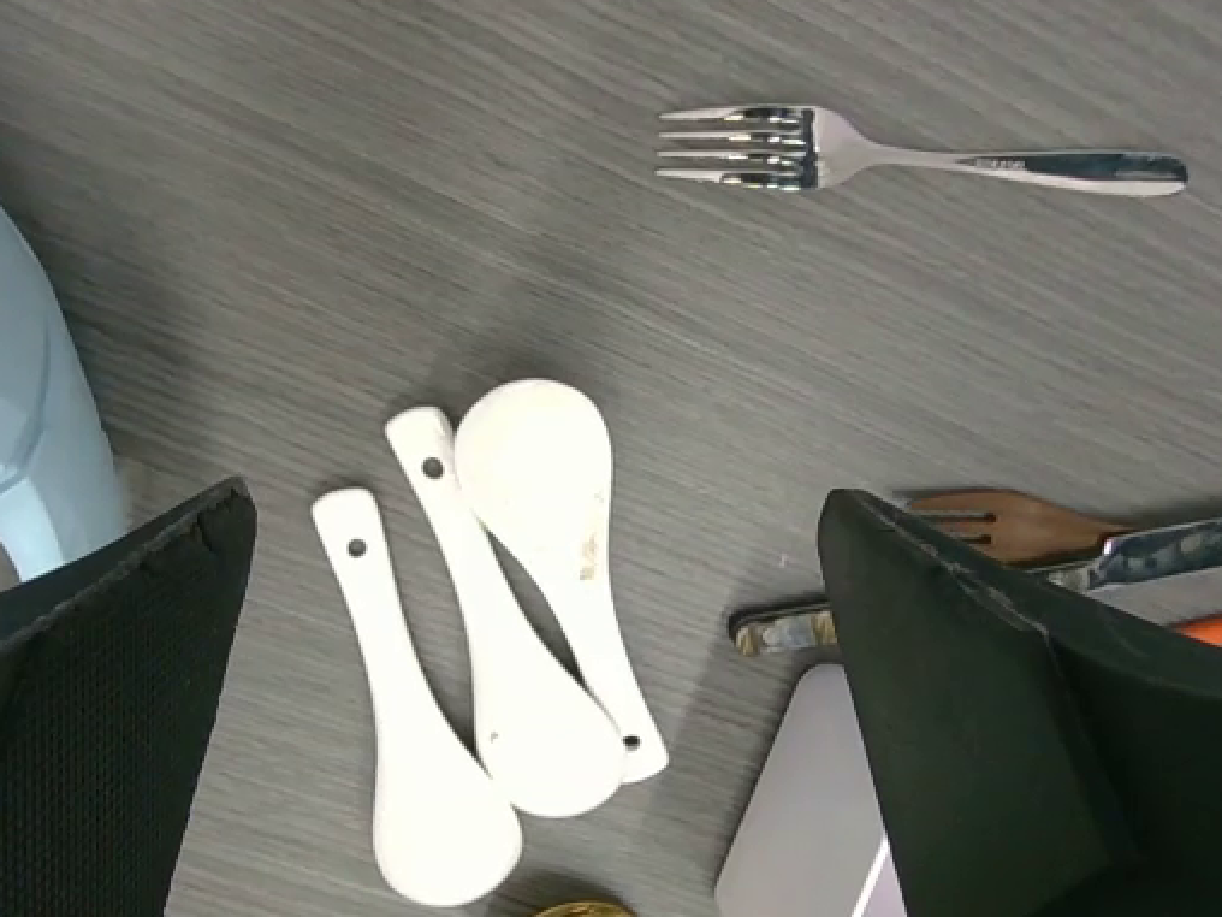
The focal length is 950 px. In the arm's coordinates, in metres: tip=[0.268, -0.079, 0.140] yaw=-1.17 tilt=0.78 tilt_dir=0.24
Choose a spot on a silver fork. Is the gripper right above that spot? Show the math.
Silver fork: at (770, 148)
Going straight down, the gripper lands at: (488, 421)
Offset right in the image ≈ 0.083 m
Offset up in the image ≈ 0.077 m
Image right, in the arm's axes = (cos(yaw), sin(yaw)) = (cos(-1.17), sin(-1.17)) = (0.390, -0.921)
Image up, in the arm's axes = (-sin(yaw), cos(yaw)) = (0.921, 0.390)
Move = offset right · image right + offset up · image up = 0.083 · (0.390, -0.921) + 0.077 · (0.921, 0.390) = (0.103, -0.046) m
New position = tip + move = (0.268, -0.079) + (0.103, -0.046) = (0.371, -0.125) m
Distance to move = √(0.103² + (-0.046)²) = 0.113 m
Lined up (within 0.02 m)? 0.113 ≥ 0.02, so no
